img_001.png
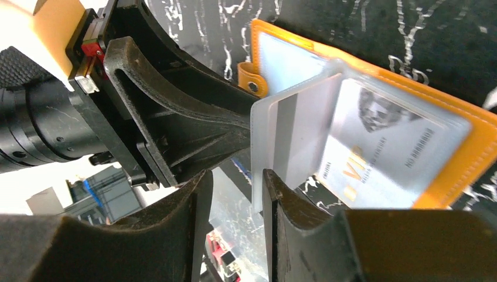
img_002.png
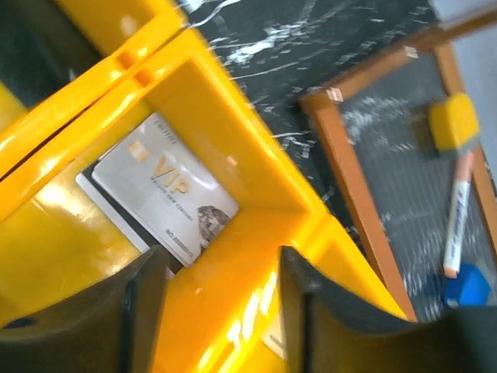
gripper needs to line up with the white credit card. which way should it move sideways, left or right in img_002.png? left
